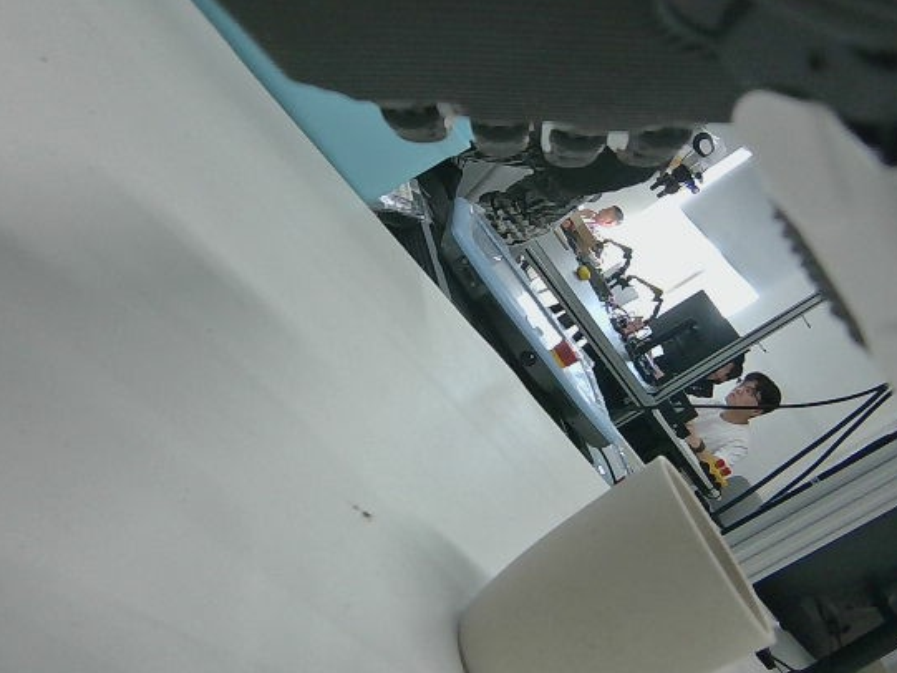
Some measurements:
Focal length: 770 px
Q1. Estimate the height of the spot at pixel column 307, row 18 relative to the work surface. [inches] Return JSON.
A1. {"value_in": 4.9}

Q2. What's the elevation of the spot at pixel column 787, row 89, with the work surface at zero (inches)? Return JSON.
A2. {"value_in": 6.3}

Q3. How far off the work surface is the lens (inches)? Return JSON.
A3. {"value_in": 5.5}

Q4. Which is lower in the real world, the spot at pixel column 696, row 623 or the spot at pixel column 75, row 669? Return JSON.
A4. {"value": "spot at pixel column 75, row 669"}

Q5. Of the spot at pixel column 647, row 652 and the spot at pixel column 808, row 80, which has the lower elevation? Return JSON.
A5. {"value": "spot at pixel column 647, row 652"}

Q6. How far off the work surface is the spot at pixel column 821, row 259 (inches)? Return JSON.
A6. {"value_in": 6.1}

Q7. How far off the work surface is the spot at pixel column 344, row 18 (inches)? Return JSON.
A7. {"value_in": 5.0}

